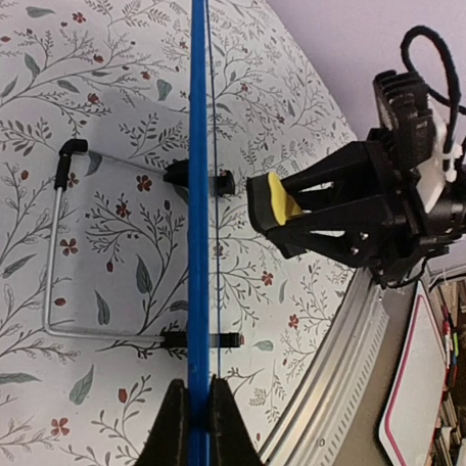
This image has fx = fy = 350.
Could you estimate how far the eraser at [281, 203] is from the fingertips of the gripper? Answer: about 14.9 centimeters
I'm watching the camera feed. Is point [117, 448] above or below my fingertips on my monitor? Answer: below
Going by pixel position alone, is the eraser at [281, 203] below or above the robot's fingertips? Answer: above
